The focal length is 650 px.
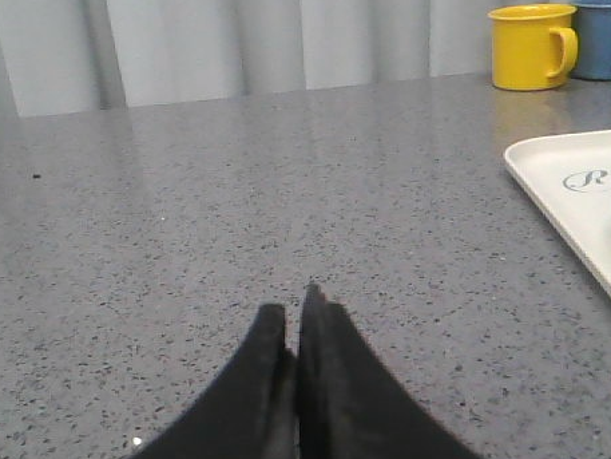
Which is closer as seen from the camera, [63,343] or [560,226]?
[63,343]

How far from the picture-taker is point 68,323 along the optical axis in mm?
313

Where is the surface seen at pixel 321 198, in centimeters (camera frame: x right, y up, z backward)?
(1.0, 2.0, -42.2)

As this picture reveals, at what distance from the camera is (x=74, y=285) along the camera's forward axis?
0.349m

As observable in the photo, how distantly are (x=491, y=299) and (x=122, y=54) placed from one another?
1.730 feet

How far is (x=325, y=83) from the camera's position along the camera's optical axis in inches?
27.82

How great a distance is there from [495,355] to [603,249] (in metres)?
0.100

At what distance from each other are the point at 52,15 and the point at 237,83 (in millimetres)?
200

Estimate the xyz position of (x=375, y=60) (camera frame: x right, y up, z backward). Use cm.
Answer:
(7.5, 18.3, -70.4)

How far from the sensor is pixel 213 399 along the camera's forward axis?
0.281 feet

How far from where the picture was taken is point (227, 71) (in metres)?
0.698

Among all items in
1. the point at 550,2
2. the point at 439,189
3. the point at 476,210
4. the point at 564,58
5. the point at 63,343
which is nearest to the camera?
the point at 63,343

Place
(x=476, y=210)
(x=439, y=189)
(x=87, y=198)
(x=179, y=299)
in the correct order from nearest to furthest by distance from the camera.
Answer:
(x=179, y=299) → (x=476, y=210) → (x=439, y=189) → (x=87, y=198)

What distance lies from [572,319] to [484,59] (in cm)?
48.6

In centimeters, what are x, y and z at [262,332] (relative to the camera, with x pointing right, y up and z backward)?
(-0.7, -1.7, -10.9)

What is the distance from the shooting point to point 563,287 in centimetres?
29.4

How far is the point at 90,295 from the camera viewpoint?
0.336 metres

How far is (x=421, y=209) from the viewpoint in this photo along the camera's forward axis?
38.9 centimetres

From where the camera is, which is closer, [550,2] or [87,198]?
[87,198]

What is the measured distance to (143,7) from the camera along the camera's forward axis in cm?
66.7

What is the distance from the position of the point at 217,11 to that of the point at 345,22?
0.134 meters

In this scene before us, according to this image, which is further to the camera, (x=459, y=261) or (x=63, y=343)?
(x=459, y=261)

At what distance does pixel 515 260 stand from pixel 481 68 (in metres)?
0.435
